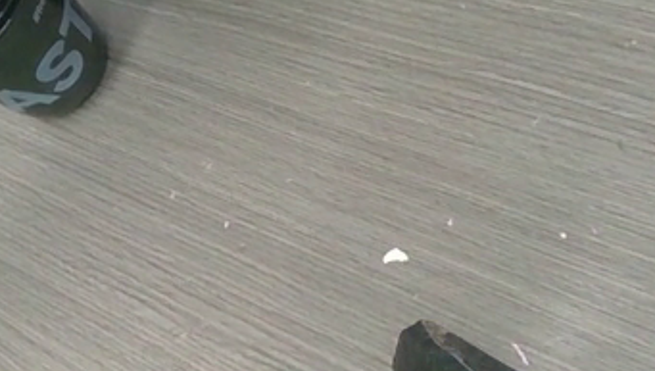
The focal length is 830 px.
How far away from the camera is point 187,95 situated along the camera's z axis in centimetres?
42.8

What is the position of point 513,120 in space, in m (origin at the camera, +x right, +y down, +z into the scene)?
(0.077, -0.027, 0.374)

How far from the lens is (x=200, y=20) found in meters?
0.44

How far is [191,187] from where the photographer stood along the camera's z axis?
41.0 cm

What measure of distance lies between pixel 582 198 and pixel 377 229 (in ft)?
0.28

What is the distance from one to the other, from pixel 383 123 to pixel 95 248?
0.16 metres

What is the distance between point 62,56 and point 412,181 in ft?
0.59

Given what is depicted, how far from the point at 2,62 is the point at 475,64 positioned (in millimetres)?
215

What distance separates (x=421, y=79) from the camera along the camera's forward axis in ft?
1.29

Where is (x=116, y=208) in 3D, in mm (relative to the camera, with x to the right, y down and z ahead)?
(-109, 12, 418)

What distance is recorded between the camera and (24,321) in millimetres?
414

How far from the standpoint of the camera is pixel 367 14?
1.352 feet

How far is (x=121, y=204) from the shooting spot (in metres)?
0.42

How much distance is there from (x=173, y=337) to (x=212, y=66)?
140mm

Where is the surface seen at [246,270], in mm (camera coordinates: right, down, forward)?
(-39, 40, 388)

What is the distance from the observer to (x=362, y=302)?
1.205 ft

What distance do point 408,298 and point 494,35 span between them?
0.407ft

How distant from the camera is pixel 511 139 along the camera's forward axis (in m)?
0.37
